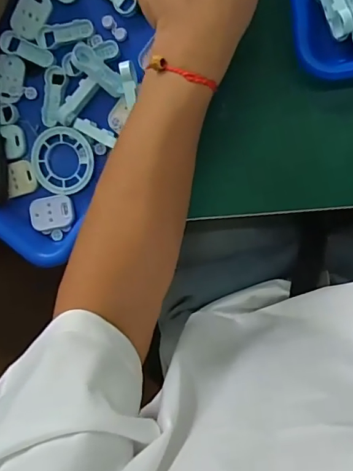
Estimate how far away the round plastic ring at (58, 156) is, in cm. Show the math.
Opposite edges: (62, 126), (62, 195)
True span ≈ 6.0 cm
Apparent span = 195 - 126 = 69 px
Focal length ≈ 450 px
Depth = focal length * true span / apparent span = 450 * 6.0 / 69 = 39.1 cm
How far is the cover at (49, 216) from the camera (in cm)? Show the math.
Opposite edges: (29, 213), (74, 213)
True span ≈ 4.1 cm
Apparent span = 74 - 29 = 45 px
Depth = focal length * true span / apparent span = 450 * 4.1 / 45 = 41.0 cm
